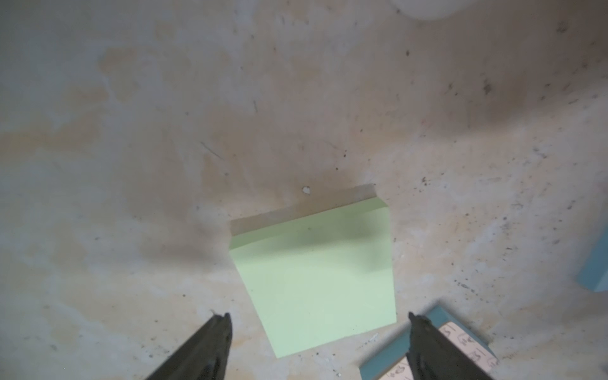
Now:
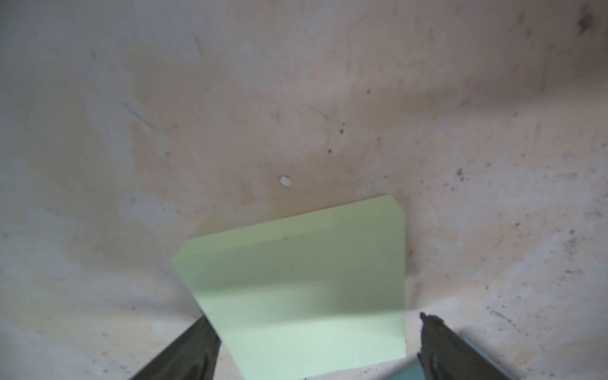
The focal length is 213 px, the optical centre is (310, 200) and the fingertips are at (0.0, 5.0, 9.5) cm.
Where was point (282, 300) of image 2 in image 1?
[306, 276]
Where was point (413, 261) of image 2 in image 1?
[397, 245]
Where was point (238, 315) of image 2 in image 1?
[272, 292]
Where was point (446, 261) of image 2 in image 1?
[420, 244]
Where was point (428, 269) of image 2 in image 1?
[408, 252]
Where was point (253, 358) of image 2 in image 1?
[281, 327]
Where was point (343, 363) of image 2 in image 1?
[349, 328]
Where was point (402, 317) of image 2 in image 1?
[392, 291]
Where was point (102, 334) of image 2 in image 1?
[154, 320]
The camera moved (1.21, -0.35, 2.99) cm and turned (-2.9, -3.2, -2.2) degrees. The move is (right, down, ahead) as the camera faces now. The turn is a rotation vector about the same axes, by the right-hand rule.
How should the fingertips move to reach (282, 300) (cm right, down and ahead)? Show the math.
In image 1: (306, 276)
Lens distortion: small
With the camera's turn undone = (306, 276) rotated by (2.9, 3.2, 2.2) degrees = (315, 264)
Parallax in y = 264 - 300 = -36 px
Pixels from centre = 264 - 200 = 64 px
Depth = (focal length * move down - pixels from centre * move ahead) / parallax = (213 * (-0.35) - 64 * 2.99) / (-36) = (-74.55 - 191.36) / (-36) = -265.91 / (-36) = 7.4 cm
Right of the camera ≈ -1.0 cm
Down from the camera ≈ 3.3 cm
From the fingertips = (right, down, depth) - fingertips = (-1.0, 3.3, 7.4) - (0.0, 5.0, 9.5) = (-1.0, -1.7, -2.1) cm
Between the fingers? no
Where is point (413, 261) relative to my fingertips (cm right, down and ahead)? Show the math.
In image 1: (397, 245)
Lens distortion: small
With the camera's turn undone = (397, 245) rotated by (2.9, 3.2, 2.2) degrees = (409, 238)
Parallax in y = 238 - 261 = -23 px
Pixels from centre = 238 - 200 = 38 px
Depth = (focal length * move down - pixels from centre * move ahead) / parallax = (213 * (-0.35) - 38 * 2.99) / (-23) = (-74.55 - 113.62) / (-23) = -188.17 / (-23) = 8.2 cm
Right of the camera = (x - centre x) * depth / focal length = (413 - 310) * 8.2 / 213 = 4.0 cm
Down from the camera = (y - centre y) * depth / focal length = (261 - 200) * 8.2 / 213 = 2.3 cm
From the fingertips = (right, down, depth) - fingertips = (4.0, 2.3, 8.2) - (0.0, 5.0, 9.5) = (4.0, -2.7, -1.3) cm
Between the fingers? no
